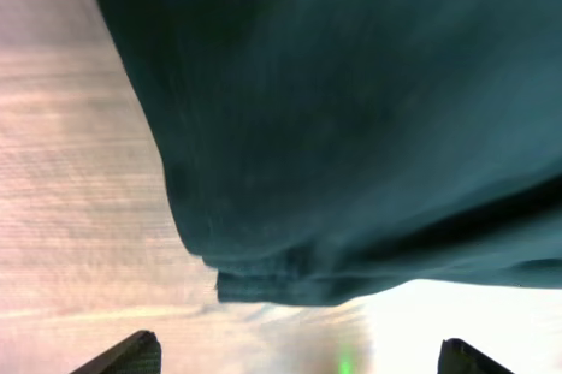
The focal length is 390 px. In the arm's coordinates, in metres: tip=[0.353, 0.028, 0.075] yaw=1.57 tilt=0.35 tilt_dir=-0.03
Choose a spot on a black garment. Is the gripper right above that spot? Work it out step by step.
Black garment: at (408, 138)
Spot straight below the gripper: (302, 162)
Gap right in the picture ≈ 0.038 m
Gap up in the picture ≈ 0.011 m
Picture right, in the arm's axes = (cos(yaw), sin(yaw)) = (cos(1.57), sin(1.57)) = (0.001, 1.000)
Picture up, in the arm's axes = (-sin(yaw), cos(yaw)) = (-1.000, 0.001)
Move = gap right × picture right + gap up × picture up = 0.038 × (0.001, 1.000) + 0.011 × (-1.000, 0.001) = (-0.011, 0.038) m
Target = tip + move = (0.353, 0.028) + (-0.011, 0.038) = (0.342, 0.066) m
Distance to move = √((-0.011)² + 0.038²) = 0.040 m
Lined up (within 0.02 m)? 0.040 ≥ 0.02, so no
